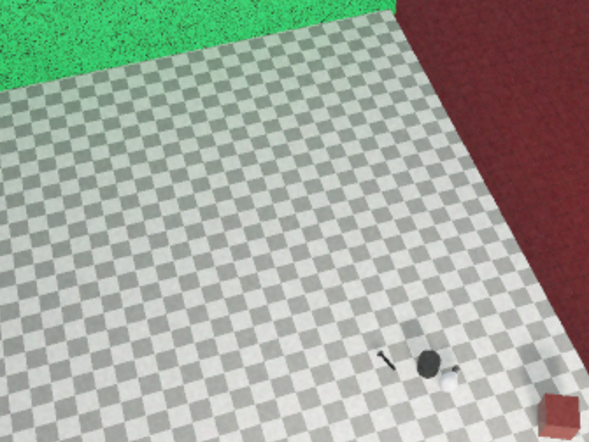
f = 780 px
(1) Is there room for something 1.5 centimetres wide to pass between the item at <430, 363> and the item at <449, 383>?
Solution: No.
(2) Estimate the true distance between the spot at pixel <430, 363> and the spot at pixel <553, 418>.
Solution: 17.4 centimetres.
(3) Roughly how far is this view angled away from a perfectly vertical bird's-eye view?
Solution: 35°.
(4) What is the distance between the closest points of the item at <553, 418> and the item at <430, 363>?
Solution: 14.1 centimetres.
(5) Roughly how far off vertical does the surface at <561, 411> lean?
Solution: 90°.
